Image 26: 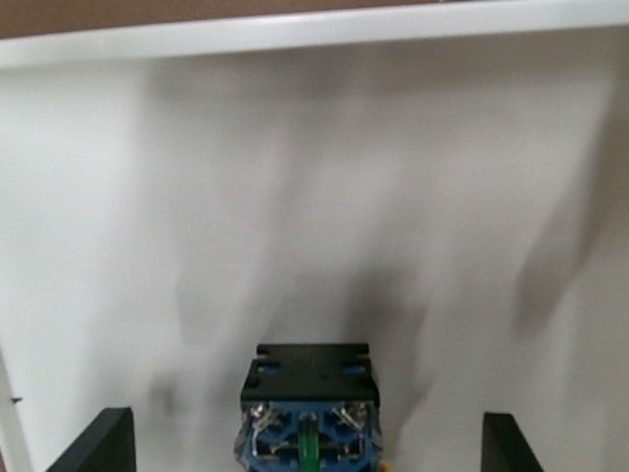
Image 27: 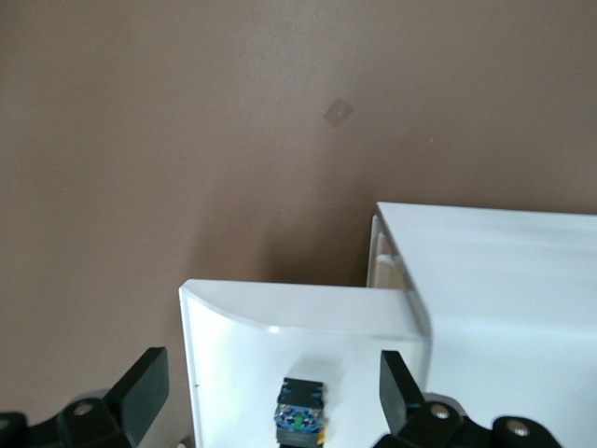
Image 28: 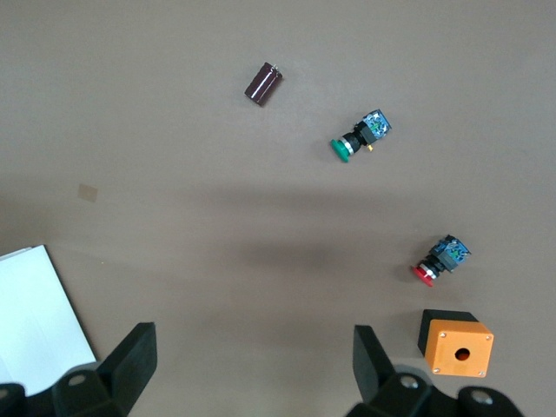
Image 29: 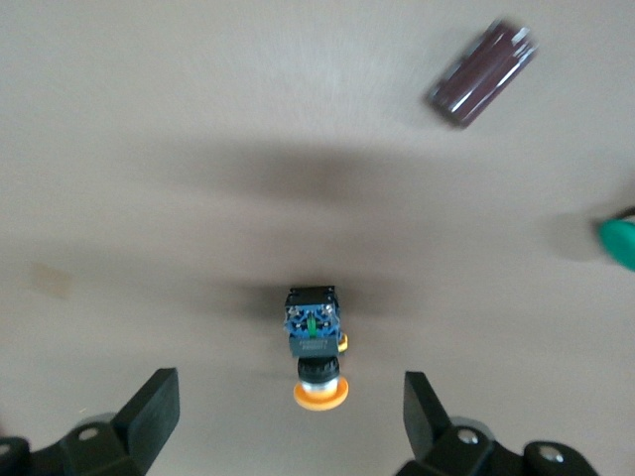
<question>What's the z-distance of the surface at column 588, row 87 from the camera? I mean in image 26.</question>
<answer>about 133 mm</answer>
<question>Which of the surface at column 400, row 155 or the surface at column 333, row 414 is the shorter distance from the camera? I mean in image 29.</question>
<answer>the surface at column 400, row 155</answer>
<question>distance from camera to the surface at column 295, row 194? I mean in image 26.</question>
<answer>about 153 mm</answer>
